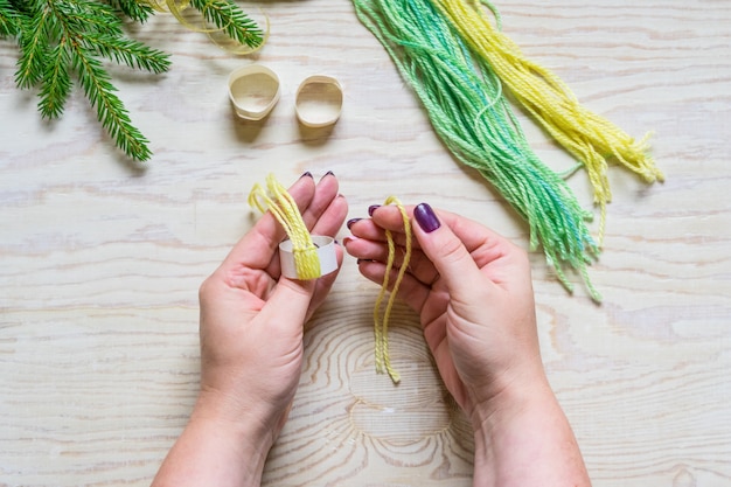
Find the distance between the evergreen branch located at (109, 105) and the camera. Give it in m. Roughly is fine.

Around 0.76 metres

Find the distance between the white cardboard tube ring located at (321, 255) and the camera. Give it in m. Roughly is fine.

Around 0.72 metres

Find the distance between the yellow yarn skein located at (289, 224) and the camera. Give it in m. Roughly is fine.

Around 0.73 metres

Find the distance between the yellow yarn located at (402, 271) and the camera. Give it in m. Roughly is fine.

Around 0.75 metres

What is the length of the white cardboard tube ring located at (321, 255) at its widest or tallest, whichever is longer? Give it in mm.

Around 39 millimetres

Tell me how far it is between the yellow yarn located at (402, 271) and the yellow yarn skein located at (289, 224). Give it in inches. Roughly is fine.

Around 4 inches

